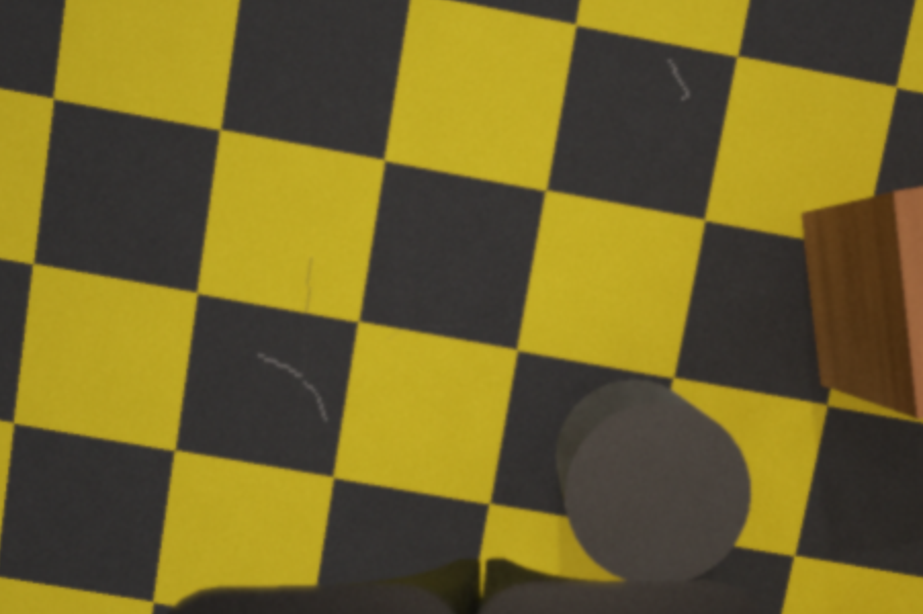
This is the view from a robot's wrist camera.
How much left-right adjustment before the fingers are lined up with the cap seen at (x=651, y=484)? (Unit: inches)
right 1.0in
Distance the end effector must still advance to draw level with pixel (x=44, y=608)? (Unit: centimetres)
2.6cm
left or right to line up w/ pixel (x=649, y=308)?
right
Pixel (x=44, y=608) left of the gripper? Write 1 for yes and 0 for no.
1
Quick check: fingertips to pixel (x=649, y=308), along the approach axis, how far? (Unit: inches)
1.0in
